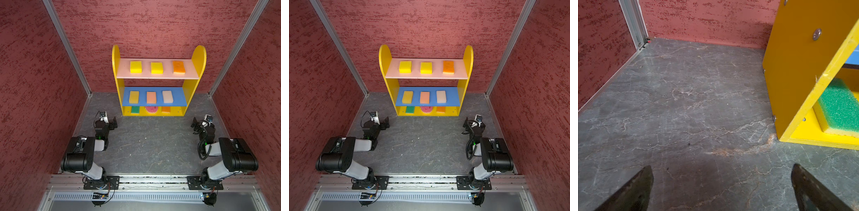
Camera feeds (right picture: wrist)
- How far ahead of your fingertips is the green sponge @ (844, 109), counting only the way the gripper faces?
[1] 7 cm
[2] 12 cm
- 2
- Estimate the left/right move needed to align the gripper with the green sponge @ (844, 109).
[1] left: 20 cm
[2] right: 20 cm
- 2
